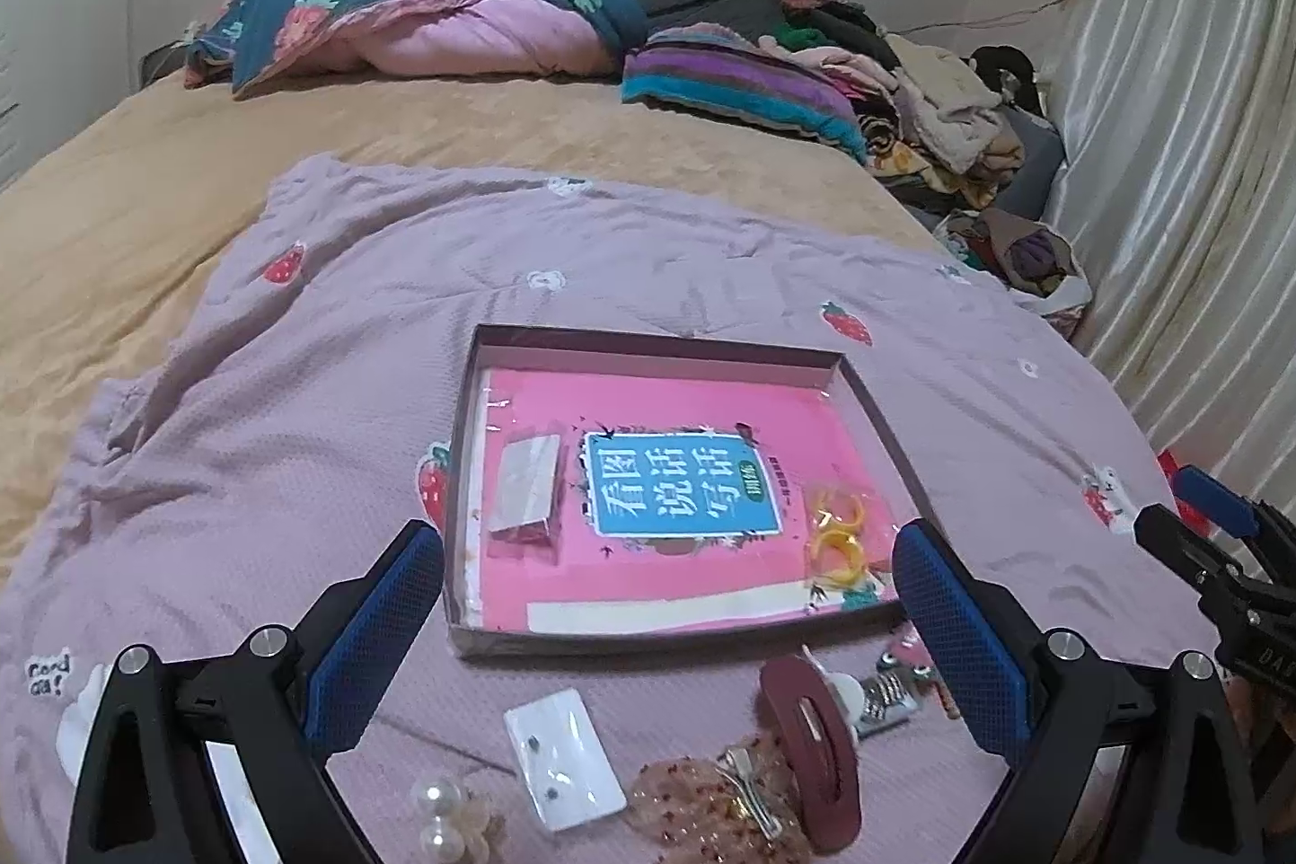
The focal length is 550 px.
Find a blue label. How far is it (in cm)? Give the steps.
Pixel: (653, 483)
Edge pixels: (587, 485), (770, 485)
Apparent span = 770 - 587 = 183 px
True span ≈ 12.4 cm
Distance from the camera = focal length * true span / apparent span = 550 * 12.4 / 183 = 37.3 cm
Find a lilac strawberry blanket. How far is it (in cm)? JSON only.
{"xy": [249, 475], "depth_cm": 27.1}
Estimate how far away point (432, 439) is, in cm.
33.2
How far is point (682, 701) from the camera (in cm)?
24.8
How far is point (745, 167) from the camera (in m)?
0.928
